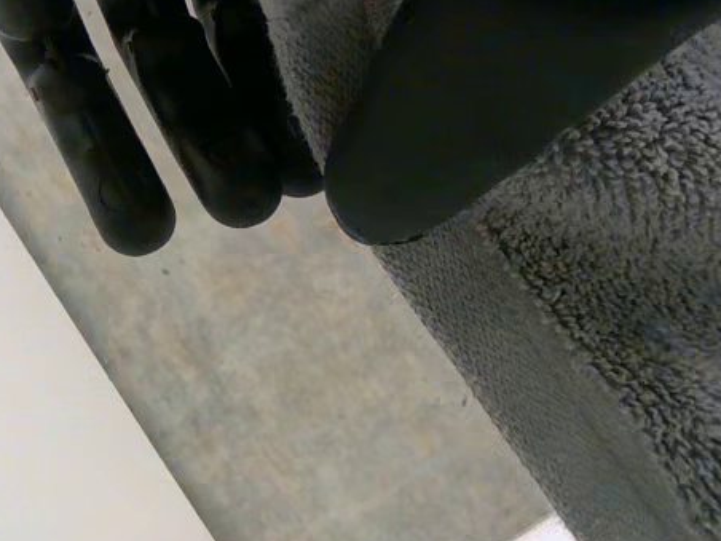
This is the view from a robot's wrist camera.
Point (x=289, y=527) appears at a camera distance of 73 cm.
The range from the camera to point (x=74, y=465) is 56 cm.
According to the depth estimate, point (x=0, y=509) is 45 cm from the camera.
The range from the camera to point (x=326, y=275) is 72 cm.
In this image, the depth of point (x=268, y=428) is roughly 72 cm.
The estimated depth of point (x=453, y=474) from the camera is 72 cm.
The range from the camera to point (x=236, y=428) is 72 cm.
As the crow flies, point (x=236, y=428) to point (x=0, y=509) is 30 cm.
